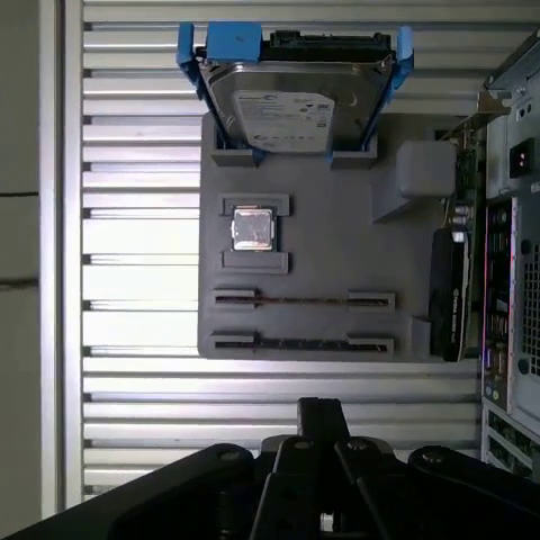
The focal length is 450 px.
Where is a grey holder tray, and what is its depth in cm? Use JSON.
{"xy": [322, 241], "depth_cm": 36.6}
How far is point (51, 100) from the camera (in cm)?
37.1
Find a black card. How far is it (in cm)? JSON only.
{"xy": [446, 297], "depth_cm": 30.1}
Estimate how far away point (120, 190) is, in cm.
37.5
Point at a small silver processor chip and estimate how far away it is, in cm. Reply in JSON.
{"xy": [255, 228], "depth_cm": 35.5}
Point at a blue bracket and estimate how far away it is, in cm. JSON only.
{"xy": [232, 42], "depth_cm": 21.5}
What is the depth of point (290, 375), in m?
0.376
